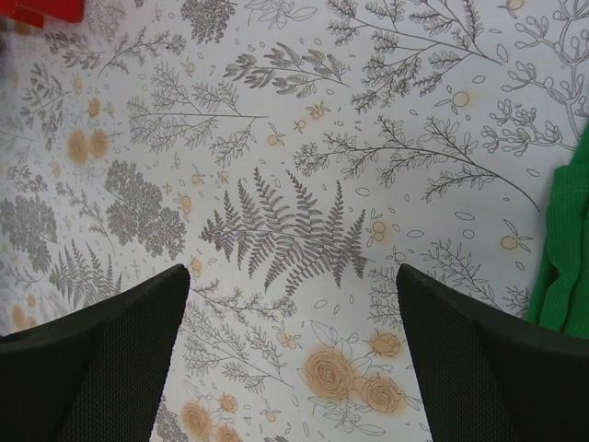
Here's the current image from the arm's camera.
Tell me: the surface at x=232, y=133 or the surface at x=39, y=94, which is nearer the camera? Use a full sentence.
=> Between the surface at x=232, y=133 and the surface at x=39, y=94, the one closer to the camera is the surface at x=232, y=133.
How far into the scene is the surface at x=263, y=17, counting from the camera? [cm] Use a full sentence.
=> The surface at x=263, y=17 sits 27.3 cm from the camera.
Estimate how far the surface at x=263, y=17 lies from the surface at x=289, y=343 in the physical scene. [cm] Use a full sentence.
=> Going straight from the surface at x=289, y=343 to the surface at x=263, y=17 covers 25.6 cm.
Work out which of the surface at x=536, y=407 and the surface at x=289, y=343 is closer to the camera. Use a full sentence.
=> In the comparison between the surface at x=536, y=407 and the surface at x=289, y=343, the closer to the camera is the surface at x=536, y=407.
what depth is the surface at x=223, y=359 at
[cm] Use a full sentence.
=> Measured from the camera, the surface at x=223, y=359 is 33.5 cm away.
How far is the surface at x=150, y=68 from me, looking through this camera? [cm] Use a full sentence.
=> The depth of the surface at x=150, y=68 is 33.8 cm.
